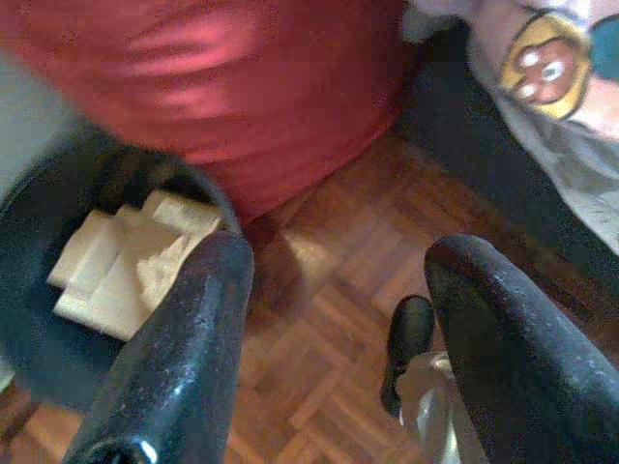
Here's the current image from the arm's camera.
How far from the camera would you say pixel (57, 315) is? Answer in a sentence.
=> Pixel (57, 315) lies at roughly 19.2 inches from the camera.
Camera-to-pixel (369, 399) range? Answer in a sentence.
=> The depth of pixel (369, 399) is 25.1 inches.
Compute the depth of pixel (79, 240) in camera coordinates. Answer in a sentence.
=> The camera sees pixel (79, 240) at a depth of 19.5 inches.
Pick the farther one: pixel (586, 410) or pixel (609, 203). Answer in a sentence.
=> Of the two, pixel (586, 410) and pixel (609, 203), the farther is pixel (609, 203).
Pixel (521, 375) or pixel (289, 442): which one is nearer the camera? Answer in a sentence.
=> For pixel (521, 375) versus pixel (289, 442), closer to the camera is pixel (521, 375).
